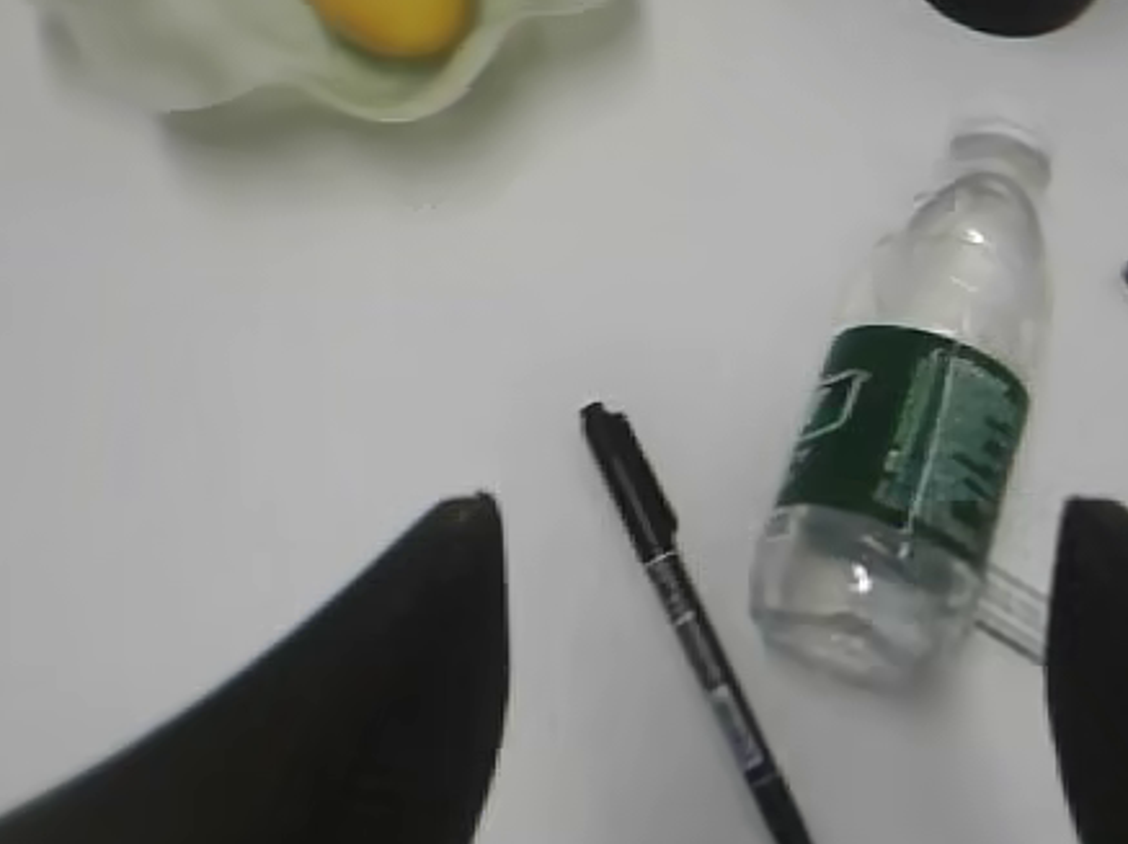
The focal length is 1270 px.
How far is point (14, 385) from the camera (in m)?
0.373
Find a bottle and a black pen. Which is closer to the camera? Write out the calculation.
Bottle: pixel (878, 538), depth ≈ 31.5 cm
Black pen: pixel (649, 514), depth ≈ 35.8 cm
Depths: 31.5 < 35.8
Closer: bottle
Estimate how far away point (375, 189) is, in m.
0.411
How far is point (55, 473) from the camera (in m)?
0.362
